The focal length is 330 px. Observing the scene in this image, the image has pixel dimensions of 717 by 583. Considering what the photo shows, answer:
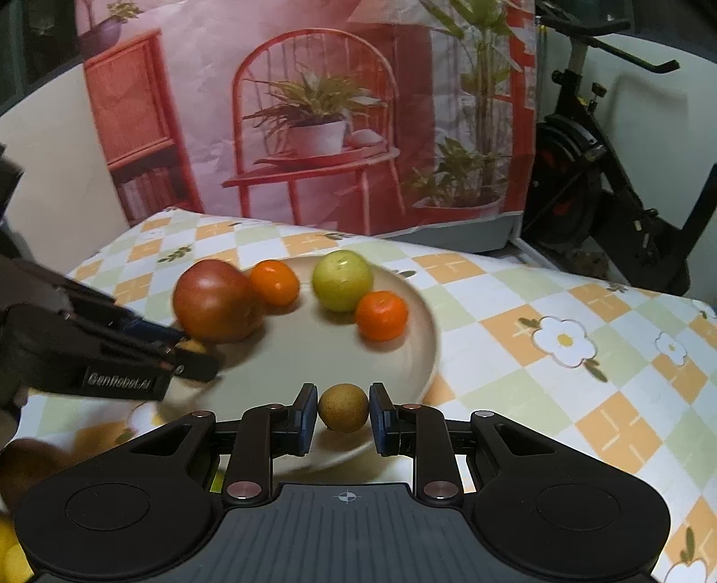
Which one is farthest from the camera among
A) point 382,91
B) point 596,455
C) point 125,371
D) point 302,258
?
point 382,91

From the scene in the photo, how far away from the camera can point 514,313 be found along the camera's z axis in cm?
24.9

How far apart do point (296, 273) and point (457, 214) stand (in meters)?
0.857

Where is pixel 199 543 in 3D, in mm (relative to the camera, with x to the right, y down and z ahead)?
(-23, 37, 41)

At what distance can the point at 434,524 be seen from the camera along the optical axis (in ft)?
0.157

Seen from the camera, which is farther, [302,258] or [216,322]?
[302,258]

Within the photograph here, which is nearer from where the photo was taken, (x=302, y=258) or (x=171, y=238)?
(x=302, y=258)

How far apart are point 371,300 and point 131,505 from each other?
0.200 m

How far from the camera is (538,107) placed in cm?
84.7

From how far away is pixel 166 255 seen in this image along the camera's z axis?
0.395 metres

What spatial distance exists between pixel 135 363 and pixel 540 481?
6.03 inches

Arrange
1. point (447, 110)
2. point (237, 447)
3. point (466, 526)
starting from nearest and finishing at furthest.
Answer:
point (466, 526), point (237, 447), point (447, 110)

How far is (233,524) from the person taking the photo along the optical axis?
0.047 m

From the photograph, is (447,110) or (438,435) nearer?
(438,435)

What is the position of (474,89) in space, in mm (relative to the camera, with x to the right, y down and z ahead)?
(373, -640, 741)

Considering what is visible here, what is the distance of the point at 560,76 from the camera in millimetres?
715

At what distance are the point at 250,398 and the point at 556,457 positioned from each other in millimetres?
186

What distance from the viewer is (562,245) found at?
1012 mm

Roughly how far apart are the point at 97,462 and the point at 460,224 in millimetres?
1107

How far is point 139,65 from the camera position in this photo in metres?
0.483

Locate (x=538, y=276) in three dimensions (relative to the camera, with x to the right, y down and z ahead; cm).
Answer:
(19.3, -3.7, 28.9)

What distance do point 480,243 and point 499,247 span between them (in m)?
0.111

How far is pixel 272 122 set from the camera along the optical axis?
68.8 centimetres
